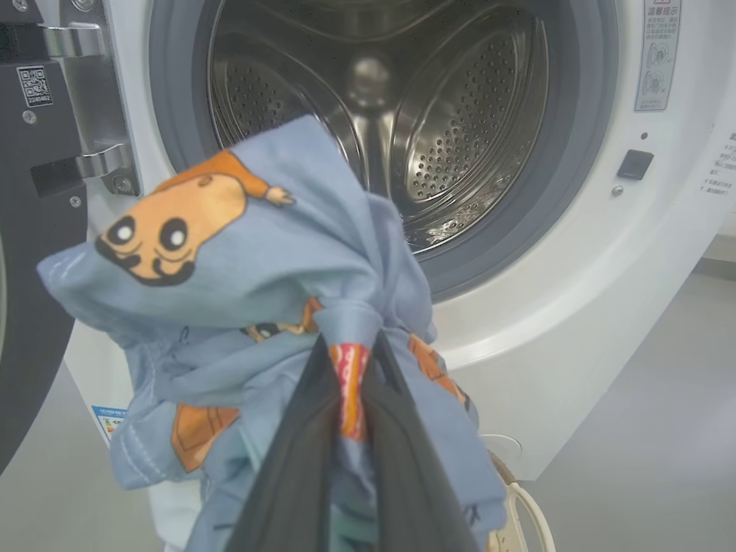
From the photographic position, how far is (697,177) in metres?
0.27

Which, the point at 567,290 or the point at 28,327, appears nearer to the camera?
the point at 28,327

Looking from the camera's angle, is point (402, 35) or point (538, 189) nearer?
point (538, 189)

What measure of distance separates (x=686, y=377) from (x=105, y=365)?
98.5cm

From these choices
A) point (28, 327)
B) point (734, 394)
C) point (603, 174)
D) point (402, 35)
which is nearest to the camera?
point (28, 327)

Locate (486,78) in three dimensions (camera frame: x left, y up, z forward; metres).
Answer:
(-0.160, 0.266, 0.499)

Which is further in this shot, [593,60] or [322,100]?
[322,100]

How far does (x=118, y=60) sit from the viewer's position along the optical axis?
0.708ft

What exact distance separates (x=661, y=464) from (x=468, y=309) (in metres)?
0.50

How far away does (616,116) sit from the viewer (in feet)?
0.84

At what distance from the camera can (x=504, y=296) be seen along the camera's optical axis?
0.34m

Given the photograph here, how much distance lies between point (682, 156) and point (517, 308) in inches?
6.67

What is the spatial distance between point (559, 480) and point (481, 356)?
31.3cm

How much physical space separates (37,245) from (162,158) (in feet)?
0.30

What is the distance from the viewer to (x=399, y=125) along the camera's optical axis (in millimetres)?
533

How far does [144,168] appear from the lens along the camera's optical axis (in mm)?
255

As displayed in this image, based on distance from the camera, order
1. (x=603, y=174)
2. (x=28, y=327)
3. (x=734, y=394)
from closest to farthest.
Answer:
1. (x=28, y=327)
2. (x=603, y=174)
3. (x=734, y=394)

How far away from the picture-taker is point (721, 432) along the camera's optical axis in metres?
0.64

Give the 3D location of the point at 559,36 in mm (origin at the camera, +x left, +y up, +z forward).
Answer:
(-126, 158, 241)

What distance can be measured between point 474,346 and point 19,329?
342 mm

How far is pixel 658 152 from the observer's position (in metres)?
0.27

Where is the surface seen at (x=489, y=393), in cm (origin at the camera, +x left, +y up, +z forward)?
(-12.5, -12.1, 39.0)

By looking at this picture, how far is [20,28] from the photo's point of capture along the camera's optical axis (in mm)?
172
